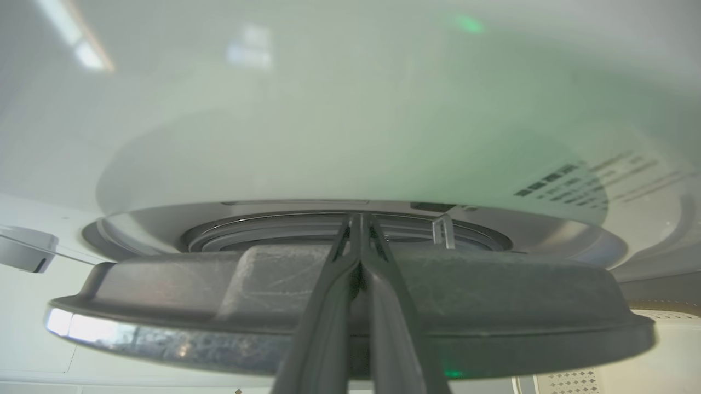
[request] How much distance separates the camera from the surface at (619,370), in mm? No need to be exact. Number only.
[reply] 359
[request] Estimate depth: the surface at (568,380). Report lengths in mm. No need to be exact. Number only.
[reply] 375
